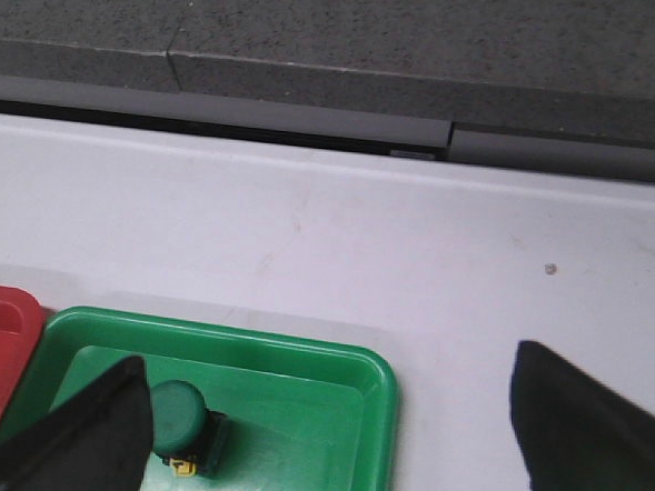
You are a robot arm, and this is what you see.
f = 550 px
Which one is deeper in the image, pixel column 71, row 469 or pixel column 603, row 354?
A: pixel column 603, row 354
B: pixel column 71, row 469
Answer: A
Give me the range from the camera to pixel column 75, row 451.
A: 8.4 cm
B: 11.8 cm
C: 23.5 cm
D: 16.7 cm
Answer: A
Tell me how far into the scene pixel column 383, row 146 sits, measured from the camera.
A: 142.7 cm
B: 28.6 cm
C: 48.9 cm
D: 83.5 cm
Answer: C
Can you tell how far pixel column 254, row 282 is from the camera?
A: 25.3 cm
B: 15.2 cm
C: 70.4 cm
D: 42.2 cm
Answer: D
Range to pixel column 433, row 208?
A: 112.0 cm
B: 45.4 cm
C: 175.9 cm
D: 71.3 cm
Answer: B
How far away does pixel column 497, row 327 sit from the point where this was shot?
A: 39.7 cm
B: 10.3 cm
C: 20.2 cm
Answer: A
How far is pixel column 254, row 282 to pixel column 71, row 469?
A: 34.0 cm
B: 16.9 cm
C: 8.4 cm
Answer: A
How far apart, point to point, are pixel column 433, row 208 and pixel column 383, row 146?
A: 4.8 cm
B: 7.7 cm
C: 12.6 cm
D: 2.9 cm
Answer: B
